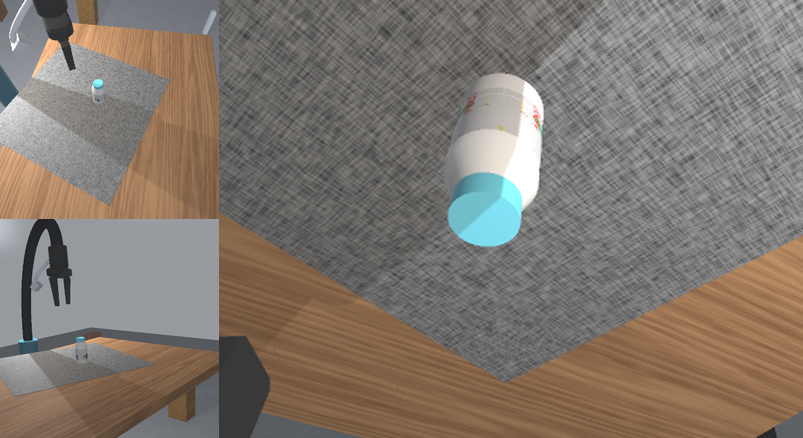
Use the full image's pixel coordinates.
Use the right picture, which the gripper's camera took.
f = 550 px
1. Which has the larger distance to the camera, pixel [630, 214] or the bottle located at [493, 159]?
pixel [630, 214]
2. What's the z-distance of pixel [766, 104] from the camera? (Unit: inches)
roughly 11.0 in
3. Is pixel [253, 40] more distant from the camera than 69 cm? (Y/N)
N
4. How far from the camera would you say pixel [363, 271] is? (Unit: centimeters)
roughly 39.0 cm
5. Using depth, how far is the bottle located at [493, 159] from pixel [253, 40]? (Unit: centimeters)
roughly 14.0 cm
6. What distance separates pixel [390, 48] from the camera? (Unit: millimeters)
roughly 282 mm
